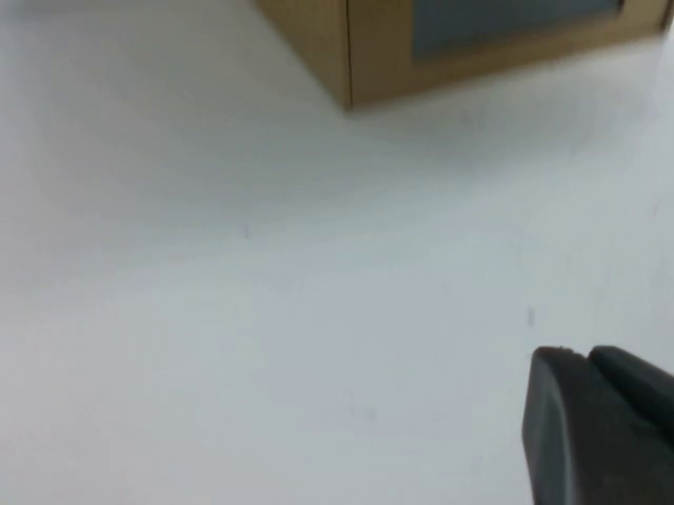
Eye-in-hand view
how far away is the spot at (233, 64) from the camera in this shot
48.7 cm or so.
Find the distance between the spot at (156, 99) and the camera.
I'd say 45.1 cm.
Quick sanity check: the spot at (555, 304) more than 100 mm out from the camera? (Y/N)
Y
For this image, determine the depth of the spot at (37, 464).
Around 22.6 cm.
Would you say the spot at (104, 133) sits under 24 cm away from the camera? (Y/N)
N
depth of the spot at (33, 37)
It's roughly 54.7 cm from the lens.
